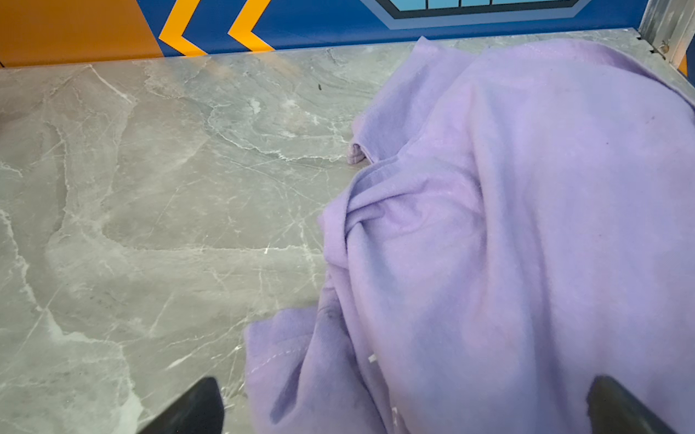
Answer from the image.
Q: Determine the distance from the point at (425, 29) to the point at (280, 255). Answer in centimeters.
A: 31.5 cm.
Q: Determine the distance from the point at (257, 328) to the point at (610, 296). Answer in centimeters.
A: 15.5 cm.
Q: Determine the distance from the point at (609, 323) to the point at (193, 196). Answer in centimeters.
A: 25.9 cm.
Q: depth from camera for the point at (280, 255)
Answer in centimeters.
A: 23.5 cm.
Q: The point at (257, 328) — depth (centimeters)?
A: 18.9 cm.
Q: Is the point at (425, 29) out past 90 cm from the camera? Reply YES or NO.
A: NO.
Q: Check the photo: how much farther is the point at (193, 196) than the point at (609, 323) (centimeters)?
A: 15.1 cm.
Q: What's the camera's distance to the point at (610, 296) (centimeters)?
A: 13.3 cm.
